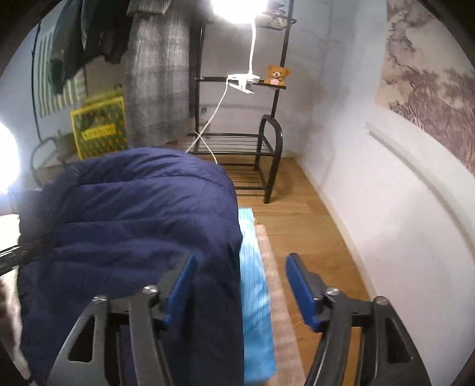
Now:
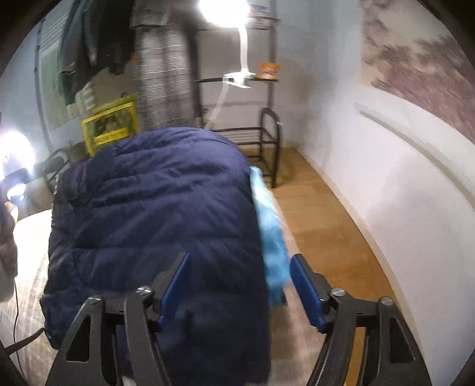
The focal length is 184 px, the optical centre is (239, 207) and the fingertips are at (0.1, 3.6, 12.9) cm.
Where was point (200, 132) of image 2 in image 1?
[182, 159]
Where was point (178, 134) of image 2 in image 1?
[153, 162]
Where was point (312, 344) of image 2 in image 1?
out of view
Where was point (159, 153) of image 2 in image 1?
[125, 190]
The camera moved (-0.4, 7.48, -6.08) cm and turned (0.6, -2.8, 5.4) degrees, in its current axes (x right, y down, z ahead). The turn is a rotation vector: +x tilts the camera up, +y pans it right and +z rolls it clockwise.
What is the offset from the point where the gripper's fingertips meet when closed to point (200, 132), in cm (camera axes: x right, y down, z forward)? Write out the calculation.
Same point in image 1: (182, 159)
Lens distortion: too large to triangulate
Depth ≈ 31.2 cm
Right of the camera ≈ -7.0 cm
Down from the camera ≈ -13.8 cm
Offset = (right, down, depth) - fingertips = (-7.0, -13.8, 31.2) - (0.1, 3.6, 12.9) = (-7.1, -17.4, 18.3) cm
Would the fingertips close on that exact spot? no
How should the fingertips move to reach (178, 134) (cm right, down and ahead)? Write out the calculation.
Same point in image 1: (153, 162)
Lens distortion: too large to triangulate
Depth ≈ 30.1 cm
Right of the camera ≈ -10.9 cm
Down from the camera ≈ -13.1 cm
Offset = (right, down, depth) - fingertips = (-10.9, -13.1, 30.1) - (0.1, 3.6, 12.9) = (-11.0, -16.7, 17.2) cm
Would the fingertips close on that exact spot? no
